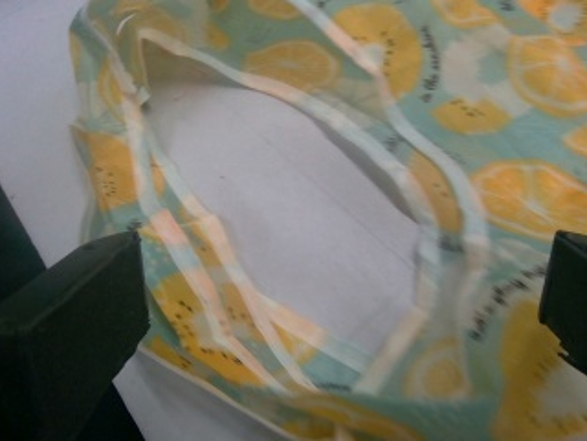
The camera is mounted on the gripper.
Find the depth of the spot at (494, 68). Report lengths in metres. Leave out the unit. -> 0.173
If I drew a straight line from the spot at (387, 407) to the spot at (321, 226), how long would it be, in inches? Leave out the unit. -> 3.1
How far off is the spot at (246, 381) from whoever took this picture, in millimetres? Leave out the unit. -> 112
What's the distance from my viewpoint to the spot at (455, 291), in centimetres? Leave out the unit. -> 13.6
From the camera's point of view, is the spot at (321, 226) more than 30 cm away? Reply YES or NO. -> NO
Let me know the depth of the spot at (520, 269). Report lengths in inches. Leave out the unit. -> 4.8
